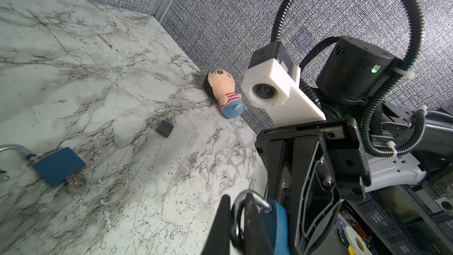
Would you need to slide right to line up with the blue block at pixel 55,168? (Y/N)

N

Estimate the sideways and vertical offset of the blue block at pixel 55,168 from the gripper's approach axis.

Left: 8.8 in and down: 2.8 in.

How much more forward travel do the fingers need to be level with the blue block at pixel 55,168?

3.9 in.

